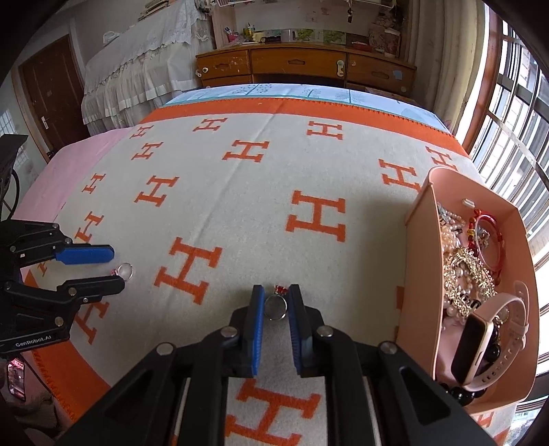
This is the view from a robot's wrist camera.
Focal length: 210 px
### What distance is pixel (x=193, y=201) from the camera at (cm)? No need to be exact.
18cm

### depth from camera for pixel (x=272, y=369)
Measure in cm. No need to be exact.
10cm

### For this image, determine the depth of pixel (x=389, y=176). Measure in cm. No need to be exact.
19cm

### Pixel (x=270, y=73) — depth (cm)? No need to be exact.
86cm

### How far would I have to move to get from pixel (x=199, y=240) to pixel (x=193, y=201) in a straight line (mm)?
47mm

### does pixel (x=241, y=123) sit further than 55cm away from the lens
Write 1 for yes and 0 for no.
0

